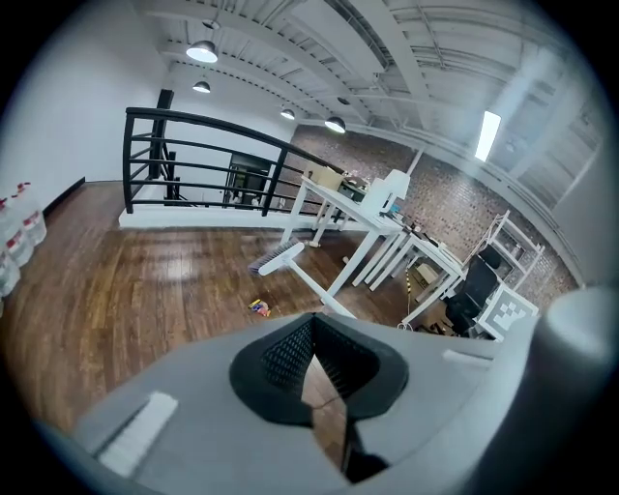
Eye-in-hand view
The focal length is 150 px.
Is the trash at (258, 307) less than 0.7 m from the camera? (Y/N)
N
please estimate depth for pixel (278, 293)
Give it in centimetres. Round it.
105 cm
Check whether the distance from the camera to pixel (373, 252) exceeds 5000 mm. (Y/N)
N
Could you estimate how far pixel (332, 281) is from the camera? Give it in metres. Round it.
1.42 m
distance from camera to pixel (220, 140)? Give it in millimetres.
3814 mm
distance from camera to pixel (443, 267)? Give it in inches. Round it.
40 in
